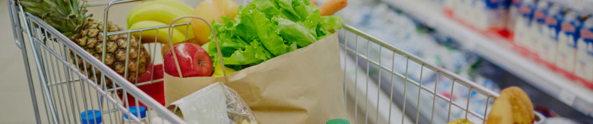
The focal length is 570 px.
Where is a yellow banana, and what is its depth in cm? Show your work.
Pixel: (161, 16)
Endpoints: (130, 12), (189, 21)
Size in pixels = √((189 - 130)² + (21 - 12)²) = 60 px
Real size ≈ 12.6 cm
Depth = focal length · real size / size in pixels = 570 · 12.6 / 60 = 119.7 cm
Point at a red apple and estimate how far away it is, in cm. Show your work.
Pixel: (188, 61)
Endpoints: (164, 59), (212, 63)
Size in pixels = √((212 - 164)² + (63 - 59)²) = 48 px
Real size ≈ 7.3 cm
Depth = focal length · real size / size in pixels = 570 · 7.3 / 48 = 86.7 cm
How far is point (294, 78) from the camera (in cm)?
87.5
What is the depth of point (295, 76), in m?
0.876
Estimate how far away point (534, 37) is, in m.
1.466
